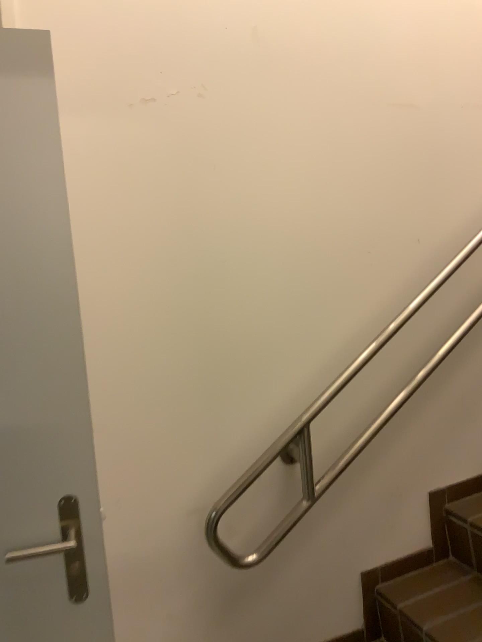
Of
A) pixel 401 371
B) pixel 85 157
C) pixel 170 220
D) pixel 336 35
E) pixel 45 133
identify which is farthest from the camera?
pixel 401 371

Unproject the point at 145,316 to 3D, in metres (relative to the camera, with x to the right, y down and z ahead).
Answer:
(-0.23, 0.00, 1.30)

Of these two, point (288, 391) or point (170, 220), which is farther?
point (288, 391)

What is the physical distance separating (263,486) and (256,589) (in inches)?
11.2

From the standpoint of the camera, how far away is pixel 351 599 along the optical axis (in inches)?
63.3

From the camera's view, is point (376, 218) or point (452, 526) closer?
point (376, 218)

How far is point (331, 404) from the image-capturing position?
1522mm

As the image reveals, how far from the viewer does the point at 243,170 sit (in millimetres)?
1383

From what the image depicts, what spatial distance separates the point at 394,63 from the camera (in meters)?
1.55

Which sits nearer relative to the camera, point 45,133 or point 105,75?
point 45,133

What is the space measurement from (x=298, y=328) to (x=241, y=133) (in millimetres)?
537

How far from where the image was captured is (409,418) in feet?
5.40

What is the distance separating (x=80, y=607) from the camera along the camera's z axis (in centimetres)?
112

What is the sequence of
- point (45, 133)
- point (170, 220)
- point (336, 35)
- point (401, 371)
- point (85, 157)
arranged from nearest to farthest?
point (45, 133), point (85, 157), point (170, 220), point (336, 35), point (401, 371)

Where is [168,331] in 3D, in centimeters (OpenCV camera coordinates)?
(-18, 4, 133)

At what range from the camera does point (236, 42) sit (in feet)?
4.43

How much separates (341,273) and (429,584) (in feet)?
3.12

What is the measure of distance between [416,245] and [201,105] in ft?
2.49

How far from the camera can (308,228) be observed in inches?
57.7

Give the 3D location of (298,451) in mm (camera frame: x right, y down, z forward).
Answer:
(157, 367, 1433)

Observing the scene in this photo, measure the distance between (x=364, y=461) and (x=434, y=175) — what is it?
0.89 m

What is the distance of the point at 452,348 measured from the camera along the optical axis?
5.48ft

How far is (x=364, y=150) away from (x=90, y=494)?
3.74 ft
